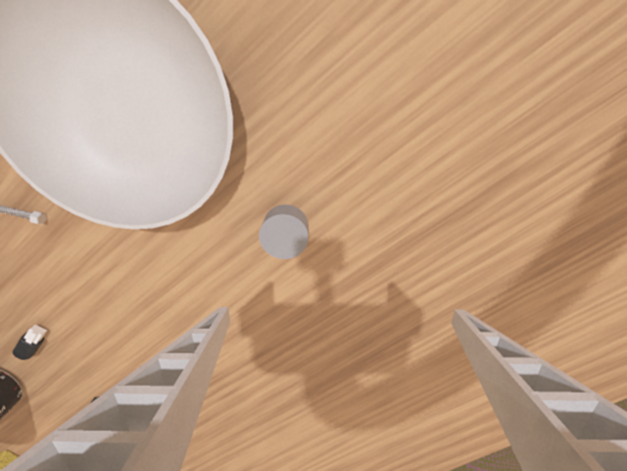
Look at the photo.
whats closer to the camera the bolt at (24,214) or the plug at (29,343)
Answer:
The bolt at (24,214) and the plug at (29,343) differ in depth, and the closer of them is the bolt.
whats closer to the camera the bowl at (113,108) or the spot at (576,377)
Answer:
The bowl at (113,108) and the spot at (576,377) differ in depth, and the closer of them is the bowl at (113,108).
whats closer to the camera the spot at (509,266) or the cylinder at (284,232)
Answer:
The spot at (509,266) and the cylinder at (284,232) differ in depth, and the closer of them is the cylinder at (284,232).
whats closer to the camera the spot at (343,356) or the spot at (293,144)
Answer:
The spot at (343,356) and the spot at (293,144) differ in depth, and the closer of them is the spot at (293,144).
Let me know whether the spot at (326,167) is farther from the camera than 0.5 m. Answer yes or no.
Answer:
no
Let me know the depth of the spot at (59,80). Use meters.
Answer:
Looking through the camera, the spot at (59,80) is about 0.196 m away.
Could you check if the spot at (199,117) is closer to the camera than 0.3 m? Answer yes or no.
Answer:
yes
